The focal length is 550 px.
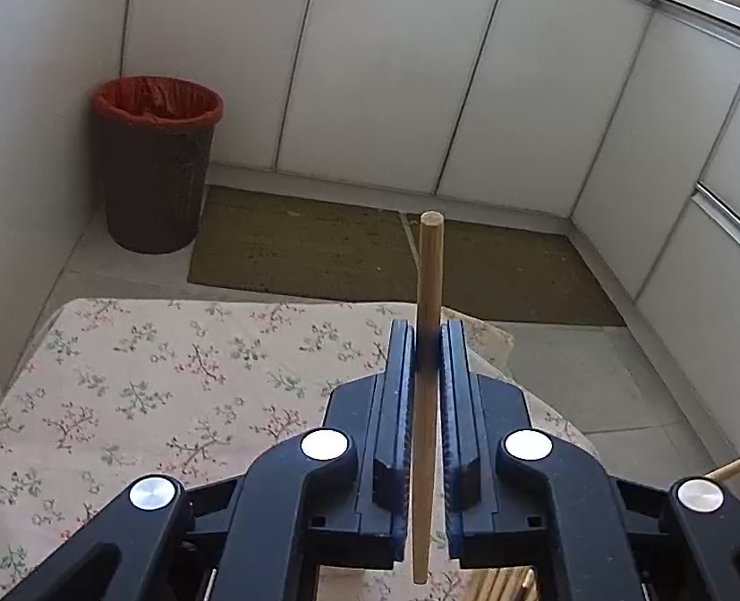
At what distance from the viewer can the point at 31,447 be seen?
16.37 inches

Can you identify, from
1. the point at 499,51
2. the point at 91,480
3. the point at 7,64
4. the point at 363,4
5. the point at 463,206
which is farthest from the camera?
the point at 463,206

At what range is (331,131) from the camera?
47.99 inches

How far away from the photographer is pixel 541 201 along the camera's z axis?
1.405m

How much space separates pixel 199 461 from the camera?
1.519ft

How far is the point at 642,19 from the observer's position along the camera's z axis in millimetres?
1078

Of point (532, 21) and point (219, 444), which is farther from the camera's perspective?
point (532, 21)

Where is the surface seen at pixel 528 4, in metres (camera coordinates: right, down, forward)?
(0.342, -0.643, 1.050)

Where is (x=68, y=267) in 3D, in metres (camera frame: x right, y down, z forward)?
(-0.592, -0.040, 0.969)

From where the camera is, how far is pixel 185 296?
3.273ft

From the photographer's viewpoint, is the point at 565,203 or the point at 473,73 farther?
the point at 565,203

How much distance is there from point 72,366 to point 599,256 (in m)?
1.250

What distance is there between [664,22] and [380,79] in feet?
2.256

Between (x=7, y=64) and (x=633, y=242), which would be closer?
(x=7, y=64)

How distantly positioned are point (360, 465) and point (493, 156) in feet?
4.296

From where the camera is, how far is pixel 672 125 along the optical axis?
102.8cm

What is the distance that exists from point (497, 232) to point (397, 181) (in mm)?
318

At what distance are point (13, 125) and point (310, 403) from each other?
0.555 metres

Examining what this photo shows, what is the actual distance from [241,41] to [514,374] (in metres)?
0.883

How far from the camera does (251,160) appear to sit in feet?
4.099

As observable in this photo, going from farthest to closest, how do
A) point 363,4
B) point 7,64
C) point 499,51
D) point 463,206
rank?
point 463,206, point 499,51, point 363,4, point 7,64

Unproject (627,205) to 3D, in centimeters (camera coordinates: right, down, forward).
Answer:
(60.6, -21.1, 118.8)

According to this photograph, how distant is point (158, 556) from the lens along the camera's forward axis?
0.060 meters
